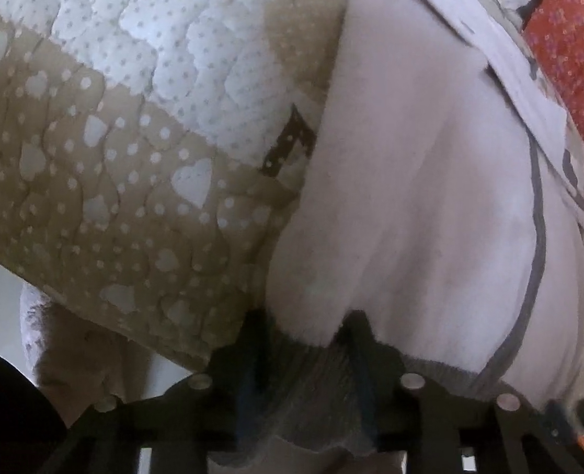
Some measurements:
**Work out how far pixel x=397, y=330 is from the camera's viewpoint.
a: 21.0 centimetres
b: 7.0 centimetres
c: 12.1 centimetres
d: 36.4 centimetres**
c

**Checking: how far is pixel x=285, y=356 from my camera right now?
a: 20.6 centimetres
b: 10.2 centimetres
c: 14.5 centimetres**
b

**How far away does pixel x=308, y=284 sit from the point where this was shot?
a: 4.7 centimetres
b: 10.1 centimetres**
b

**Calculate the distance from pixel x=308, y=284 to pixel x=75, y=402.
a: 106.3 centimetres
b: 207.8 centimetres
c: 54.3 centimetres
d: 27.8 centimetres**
d

